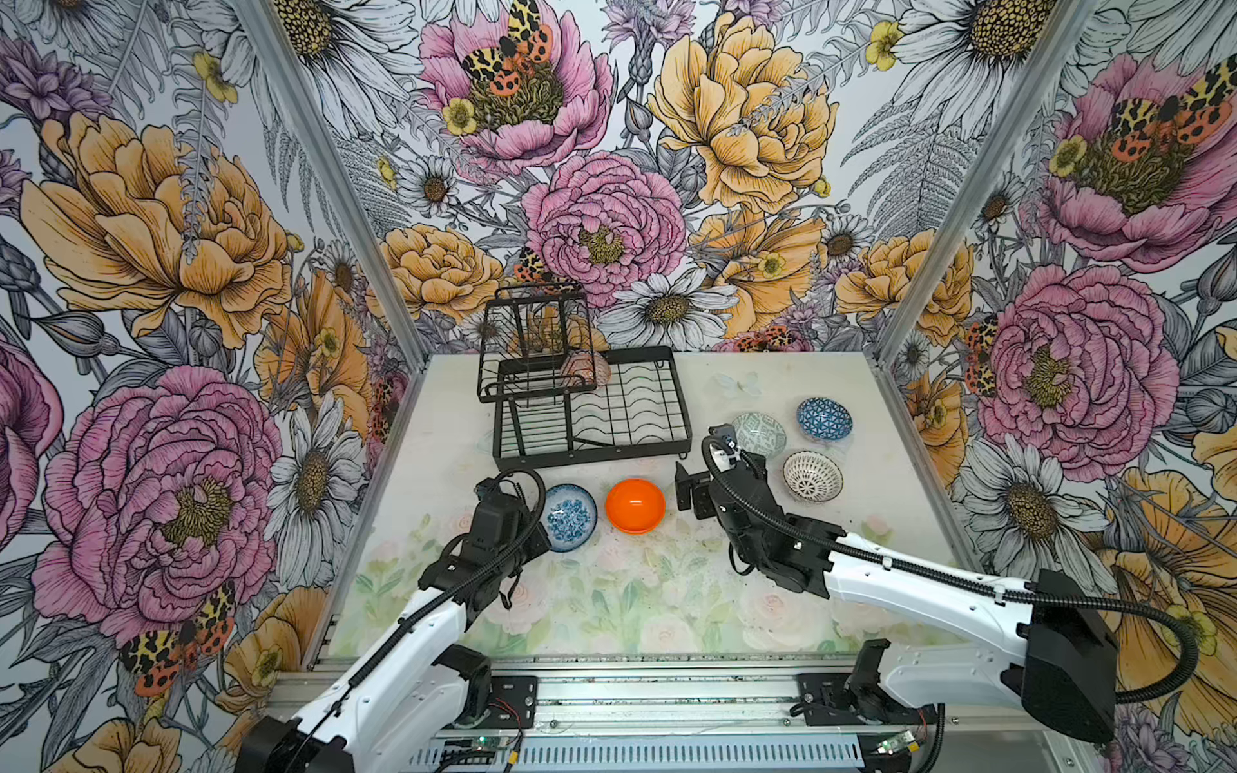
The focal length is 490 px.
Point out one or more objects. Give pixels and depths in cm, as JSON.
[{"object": "dark blue patterned bowl", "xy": [824, 419], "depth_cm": 109.0}]
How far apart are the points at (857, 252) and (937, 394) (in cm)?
36.1
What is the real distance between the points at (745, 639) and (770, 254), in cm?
76.4
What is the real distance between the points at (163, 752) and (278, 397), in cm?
47.0
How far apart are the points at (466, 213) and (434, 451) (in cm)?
50.0
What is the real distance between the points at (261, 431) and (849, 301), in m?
1.189
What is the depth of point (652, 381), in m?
1.156
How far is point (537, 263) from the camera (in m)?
1.071
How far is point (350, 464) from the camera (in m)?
0.979
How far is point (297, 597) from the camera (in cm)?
82.5
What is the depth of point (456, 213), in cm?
98.3
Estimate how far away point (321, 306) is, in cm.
89.1
